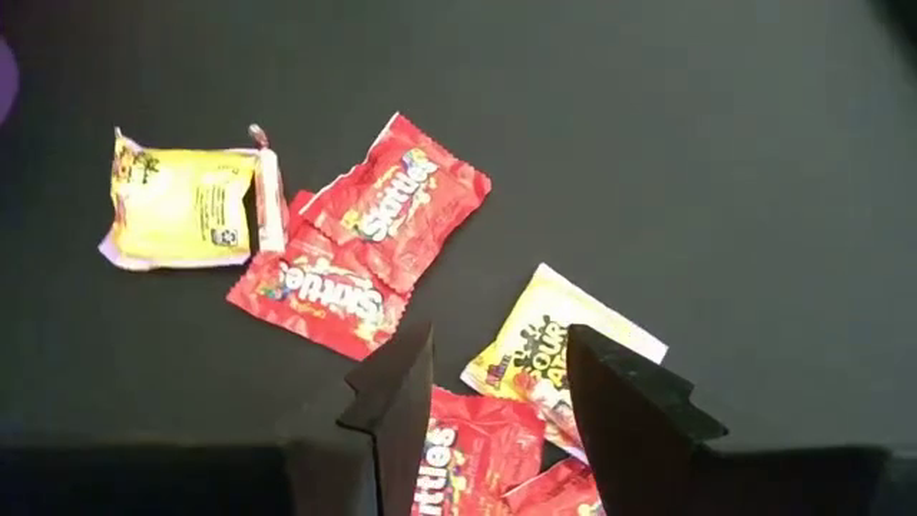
Question: If the yellow packet at pixel (179, 228) is going to bump into the red packet at pixel (406, 195) by moving sideways, it has to move which way in the picture, left or right?
[a] left
[b] right
Answer: [b] right

Question: If someone said the camera shows the red packet at pixel (406, 195) on the gripper's right, would you disagree or agree?
[a] agree
[b] disagree
Answer: [b] disagree

